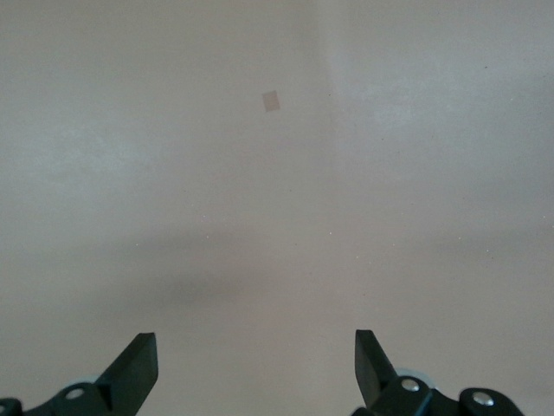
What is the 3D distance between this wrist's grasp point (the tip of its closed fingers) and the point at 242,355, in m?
0.494

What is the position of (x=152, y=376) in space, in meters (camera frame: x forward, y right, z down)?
(0.145, -0.055, 0.072)

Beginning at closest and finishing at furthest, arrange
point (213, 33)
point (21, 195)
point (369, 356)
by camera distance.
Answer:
point (369, 356), point (213, 33), point (21, 195)

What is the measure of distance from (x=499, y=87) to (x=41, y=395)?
3.214ft

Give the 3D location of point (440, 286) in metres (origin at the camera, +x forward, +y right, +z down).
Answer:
(0.581, 0.280, 0.130)

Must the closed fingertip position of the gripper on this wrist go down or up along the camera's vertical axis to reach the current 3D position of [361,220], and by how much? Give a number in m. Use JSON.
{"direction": "up", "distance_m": 0.047}

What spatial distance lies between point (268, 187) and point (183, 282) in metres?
0.227

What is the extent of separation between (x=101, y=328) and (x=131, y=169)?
0.299 m

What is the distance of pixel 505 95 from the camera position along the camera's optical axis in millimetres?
532

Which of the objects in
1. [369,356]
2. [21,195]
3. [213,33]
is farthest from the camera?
[21,195]

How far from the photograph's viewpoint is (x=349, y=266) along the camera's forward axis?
58.1 cm

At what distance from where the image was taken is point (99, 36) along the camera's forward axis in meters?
0.538

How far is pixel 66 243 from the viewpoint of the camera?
59.1cm

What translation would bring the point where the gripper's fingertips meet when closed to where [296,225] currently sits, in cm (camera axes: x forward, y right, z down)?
(41.0, 3.9, -3.8)

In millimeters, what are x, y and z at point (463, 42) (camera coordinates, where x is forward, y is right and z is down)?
(522, 289, -265)

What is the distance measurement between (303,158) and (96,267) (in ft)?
1.357

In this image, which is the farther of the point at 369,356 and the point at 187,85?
the point at 187,85

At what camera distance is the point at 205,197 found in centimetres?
57.1

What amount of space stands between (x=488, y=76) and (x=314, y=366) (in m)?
0.570

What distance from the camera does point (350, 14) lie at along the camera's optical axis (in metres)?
0.521

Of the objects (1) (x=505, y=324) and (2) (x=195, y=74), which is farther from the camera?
(1) (x=505, y=324)

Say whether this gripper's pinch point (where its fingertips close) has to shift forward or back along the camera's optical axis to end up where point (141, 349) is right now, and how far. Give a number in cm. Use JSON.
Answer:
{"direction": "back", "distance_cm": 3.1}

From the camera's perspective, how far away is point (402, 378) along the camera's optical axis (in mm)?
111

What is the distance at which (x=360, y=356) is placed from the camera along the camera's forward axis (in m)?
0.143

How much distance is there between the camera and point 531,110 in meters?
0.534

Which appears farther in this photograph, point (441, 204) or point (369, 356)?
point (441, 204)

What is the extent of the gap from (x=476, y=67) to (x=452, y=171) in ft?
0.545
